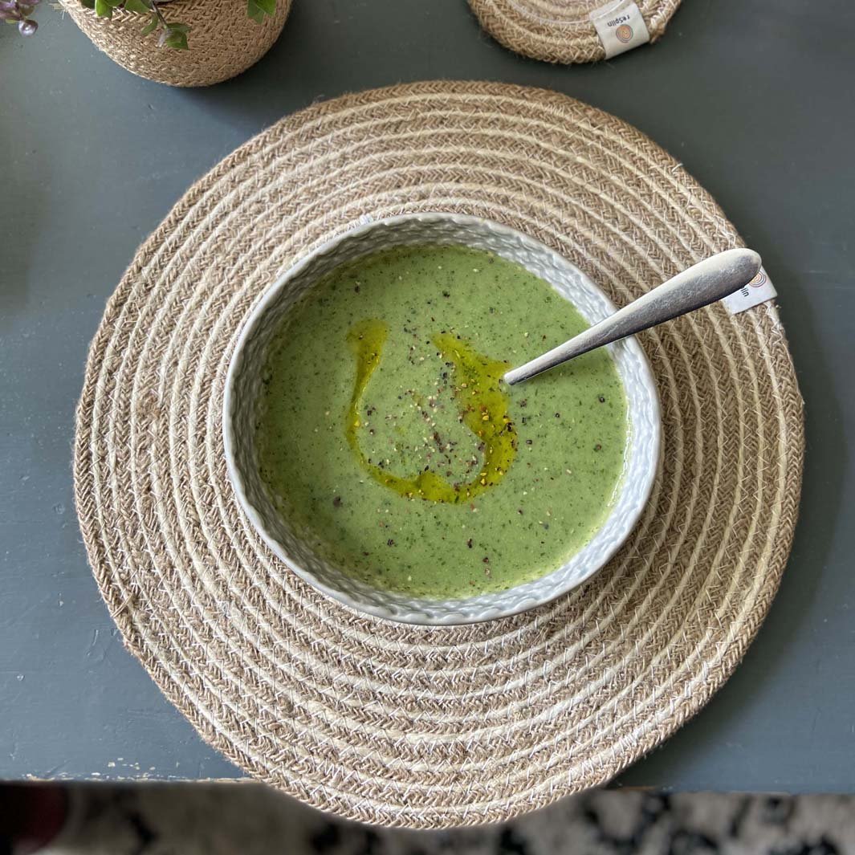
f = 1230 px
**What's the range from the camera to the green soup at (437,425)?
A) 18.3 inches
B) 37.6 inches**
A

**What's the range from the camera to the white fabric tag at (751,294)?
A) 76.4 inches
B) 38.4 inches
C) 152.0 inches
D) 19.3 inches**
D

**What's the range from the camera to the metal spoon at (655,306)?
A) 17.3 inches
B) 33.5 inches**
A

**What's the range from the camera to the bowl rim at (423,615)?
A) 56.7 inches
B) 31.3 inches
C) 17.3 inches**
C

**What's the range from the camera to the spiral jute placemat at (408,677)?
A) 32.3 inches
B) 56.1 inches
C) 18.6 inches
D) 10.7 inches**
C

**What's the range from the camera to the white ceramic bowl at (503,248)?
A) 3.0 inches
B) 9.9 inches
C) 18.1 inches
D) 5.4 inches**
C

